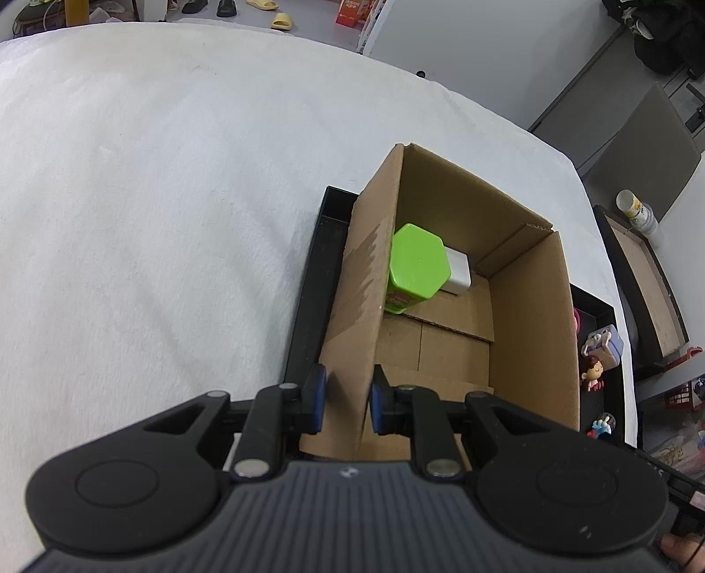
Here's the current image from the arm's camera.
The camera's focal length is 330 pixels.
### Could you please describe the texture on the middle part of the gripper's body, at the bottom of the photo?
It has a row of parallel raised ridges.

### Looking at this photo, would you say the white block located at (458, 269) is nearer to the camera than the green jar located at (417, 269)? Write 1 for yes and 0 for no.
0

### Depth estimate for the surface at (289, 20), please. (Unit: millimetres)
1190 millimetres

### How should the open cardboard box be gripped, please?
Gently, without crushing its wall

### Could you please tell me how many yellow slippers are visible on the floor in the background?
Two

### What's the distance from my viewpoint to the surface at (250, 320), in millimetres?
217 millimetres

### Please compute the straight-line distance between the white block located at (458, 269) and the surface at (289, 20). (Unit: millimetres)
1680 millimetres

